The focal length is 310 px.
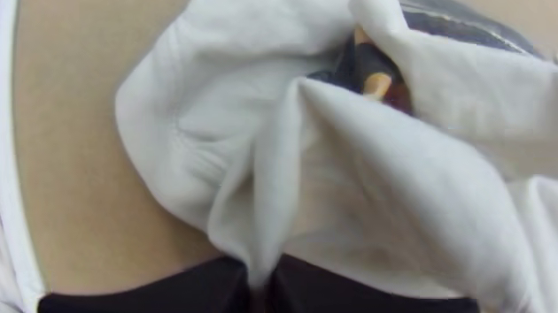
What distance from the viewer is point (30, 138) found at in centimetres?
11.8

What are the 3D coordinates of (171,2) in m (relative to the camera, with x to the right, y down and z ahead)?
(-0.055, -0.083, 0.140)

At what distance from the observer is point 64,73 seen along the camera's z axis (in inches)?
4.89

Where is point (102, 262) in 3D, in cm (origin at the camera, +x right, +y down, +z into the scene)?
(-8.6, 5.1, 12.5)

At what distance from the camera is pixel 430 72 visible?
100 mm

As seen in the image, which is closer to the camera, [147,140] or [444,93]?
[444,93]

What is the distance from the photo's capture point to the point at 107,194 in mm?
128

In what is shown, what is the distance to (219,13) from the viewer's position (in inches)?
4.46

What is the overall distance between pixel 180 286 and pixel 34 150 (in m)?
0.12

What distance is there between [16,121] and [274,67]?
0.14 m

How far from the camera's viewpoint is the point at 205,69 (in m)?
0.12

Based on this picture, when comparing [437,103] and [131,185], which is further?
[131,185]

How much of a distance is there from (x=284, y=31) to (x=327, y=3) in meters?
0.02

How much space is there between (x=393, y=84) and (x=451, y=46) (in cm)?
2.9

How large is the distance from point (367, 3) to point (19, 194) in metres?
0.18

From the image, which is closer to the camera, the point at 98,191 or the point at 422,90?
the point at 422,90

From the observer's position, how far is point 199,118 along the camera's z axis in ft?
0.41

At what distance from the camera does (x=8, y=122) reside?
11.5cm

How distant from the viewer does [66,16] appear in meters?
0.12

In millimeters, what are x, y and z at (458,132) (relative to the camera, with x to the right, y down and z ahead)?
(69, -10, 103)

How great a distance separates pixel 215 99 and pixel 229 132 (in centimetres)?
1.5
